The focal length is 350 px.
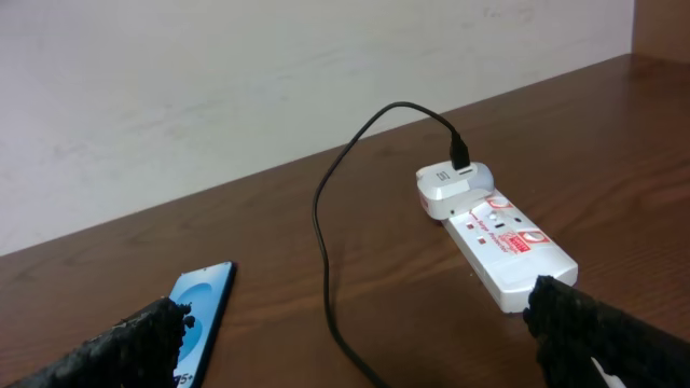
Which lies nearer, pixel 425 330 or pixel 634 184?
pixel 425 330

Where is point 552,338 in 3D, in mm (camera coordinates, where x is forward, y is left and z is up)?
(84, -51, -35)

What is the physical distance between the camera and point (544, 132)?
467 mm

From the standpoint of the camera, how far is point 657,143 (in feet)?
1.25

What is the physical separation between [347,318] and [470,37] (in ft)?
1.62

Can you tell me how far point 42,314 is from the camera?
17.71 inches

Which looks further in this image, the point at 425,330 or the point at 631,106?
the point at 631,106

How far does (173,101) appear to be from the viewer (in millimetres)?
558

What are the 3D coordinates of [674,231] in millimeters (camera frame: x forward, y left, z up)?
(282, -271, -31)

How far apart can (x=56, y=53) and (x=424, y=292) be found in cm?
60.4

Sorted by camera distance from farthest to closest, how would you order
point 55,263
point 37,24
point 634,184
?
1. point 55,263
2. point 37,24
3. point 634,184

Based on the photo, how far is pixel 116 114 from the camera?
1.824 ft

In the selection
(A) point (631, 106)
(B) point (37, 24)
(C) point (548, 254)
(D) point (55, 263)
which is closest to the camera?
(C) point (548, 254)

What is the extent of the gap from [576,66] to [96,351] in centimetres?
75.9

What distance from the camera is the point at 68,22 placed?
49.1cm

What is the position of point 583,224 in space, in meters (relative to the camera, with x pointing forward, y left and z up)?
(0.316, -0.221, -0.029)

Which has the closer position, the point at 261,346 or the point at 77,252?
the point at 261,346

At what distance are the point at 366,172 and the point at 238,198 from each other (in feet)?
0.70

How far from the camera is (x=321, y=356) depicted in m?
0.28

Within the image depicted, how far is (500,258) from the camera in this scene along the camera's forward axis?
27.9 cm

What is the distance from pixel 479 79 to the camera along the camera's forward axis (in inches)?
23.71

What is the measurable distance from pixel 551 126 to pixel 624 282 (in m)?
0.28

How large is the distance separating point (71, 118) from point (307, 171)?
1.258ft
